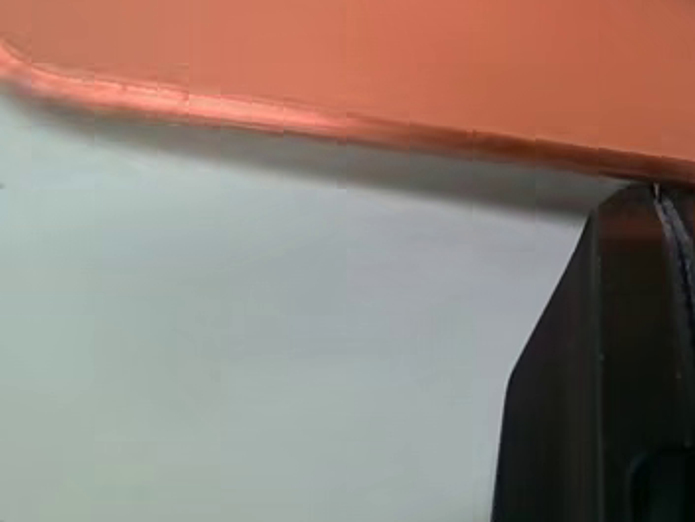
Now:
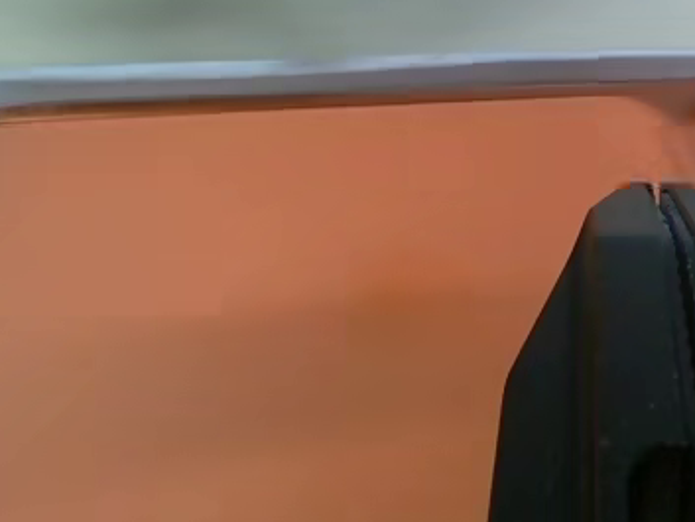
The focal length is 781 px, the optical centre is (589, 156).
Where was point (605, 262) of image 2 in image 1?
on the gripper
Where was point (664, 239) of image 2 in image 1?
on the gripper
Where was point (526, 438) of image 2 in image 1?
on the gripper
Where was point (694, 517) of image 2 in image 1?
on the gripper
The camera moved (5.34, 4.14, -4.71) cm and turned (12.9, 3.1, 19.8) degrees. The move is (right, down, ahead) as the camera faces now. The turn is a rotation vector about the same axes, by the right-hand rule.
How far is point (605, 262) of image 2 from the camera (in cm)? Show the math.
Match in image 1: it moves with the camera, so can't triangulate
Depth by eye ~ 7.2 cm
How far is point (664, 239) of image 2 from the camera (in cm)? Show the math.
Match in image 1: it moves with the camera, so can't triangulate
Depth by eye ~ 7.7 cm
